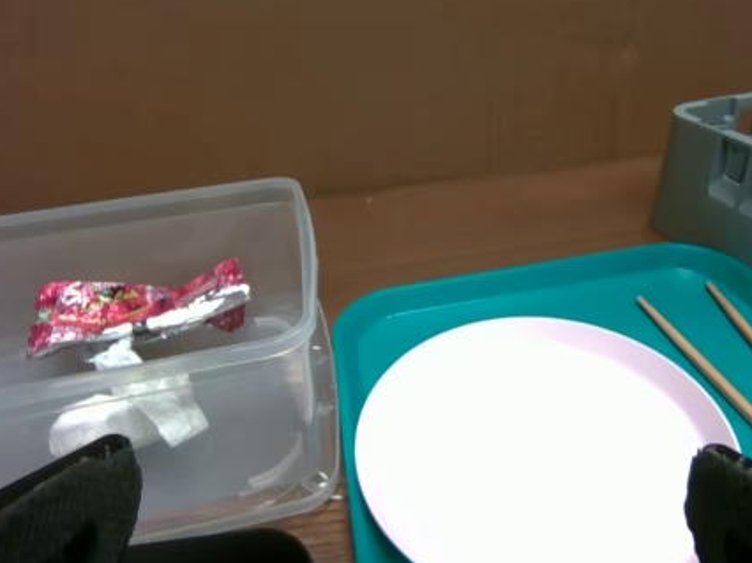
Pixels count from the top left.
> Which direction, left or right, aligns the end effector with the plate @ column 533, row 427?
right
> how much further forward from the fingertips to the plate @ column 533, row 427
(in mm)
around 170 mm
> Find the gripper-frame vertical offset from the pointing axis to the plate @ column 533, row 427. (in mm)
down: 144 mm
